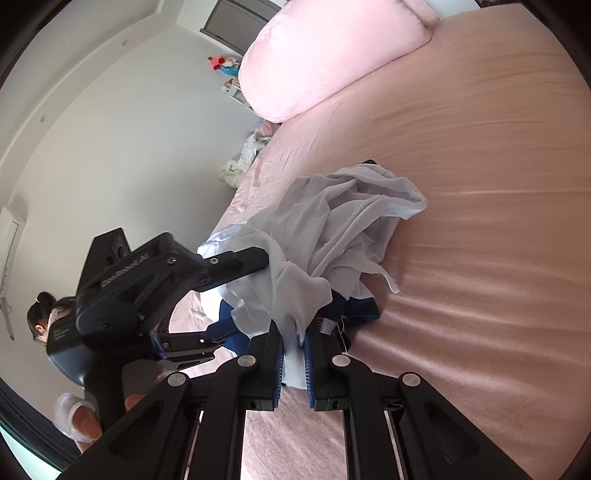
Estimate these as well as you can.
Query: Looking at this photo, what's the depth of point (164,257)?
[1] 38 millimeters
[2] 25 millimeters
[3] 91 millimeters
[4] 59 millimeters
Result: 3
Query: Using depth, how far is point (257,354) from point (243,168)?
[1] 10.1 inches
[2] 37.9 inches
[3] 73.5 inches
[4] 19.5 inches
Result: 3
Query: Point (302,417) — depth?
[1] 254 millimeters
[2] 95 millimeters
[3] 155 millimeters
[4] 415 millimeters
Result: 3
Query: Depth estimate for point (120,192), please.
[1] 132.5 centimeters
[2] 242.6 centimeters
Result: 1
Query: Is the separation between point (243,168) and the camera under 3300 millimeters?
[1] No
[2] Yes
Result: 2
